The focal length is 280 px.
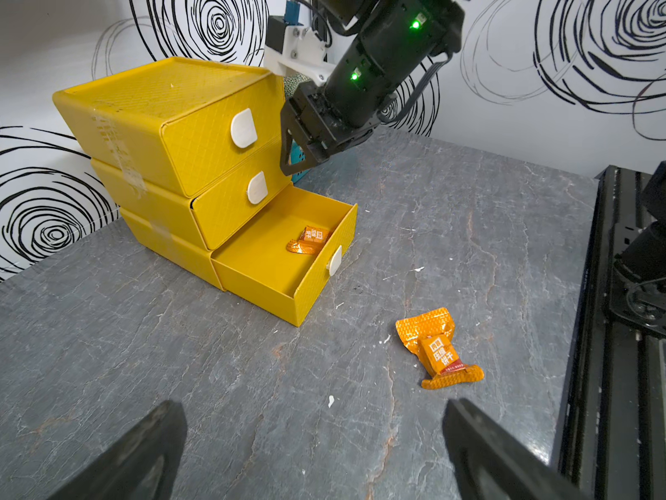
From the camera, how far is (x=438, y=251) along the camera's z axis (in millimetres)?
454

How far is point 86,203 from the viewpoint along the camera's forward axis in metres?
0.487

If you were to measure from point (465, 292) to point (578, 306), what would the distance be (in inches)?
5.80

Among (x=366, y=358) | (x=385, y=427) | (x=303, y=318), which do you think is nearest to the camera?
(x=385, y=427)

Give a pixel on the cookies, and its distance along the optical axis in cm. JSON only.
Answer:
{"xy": [436, 350], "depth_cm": 32.1}

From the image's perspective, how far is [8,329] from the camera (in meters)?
0.349

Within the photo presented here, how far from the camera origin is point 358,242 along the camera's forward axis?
468mm

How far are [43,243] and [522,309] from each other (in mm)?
762

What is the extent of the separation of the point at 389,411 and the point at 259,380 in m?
0.144

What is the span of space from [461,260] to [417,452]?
0.862 ft

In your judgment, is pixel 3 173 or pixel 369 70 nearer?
pixel 369 70

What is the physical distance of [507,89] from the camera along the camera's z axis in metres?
0.646

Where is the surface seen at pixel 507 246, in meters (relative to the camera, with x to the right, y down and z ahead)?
(0.273, -0.004, 0.462)

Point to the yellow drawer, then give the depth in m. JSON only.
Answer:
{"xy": [157, 113], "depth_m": 0.265}

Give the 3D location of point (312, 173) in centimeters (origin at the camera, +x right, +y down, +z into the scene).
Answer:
(-4.8, -16.0, 62.1)

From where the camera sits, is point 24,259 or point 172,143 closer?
point 172,143

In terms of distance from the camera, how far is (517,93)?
2.098 feet

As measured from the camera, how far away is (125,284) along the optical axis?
403mm

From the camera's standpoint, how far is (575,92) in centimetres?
59.2
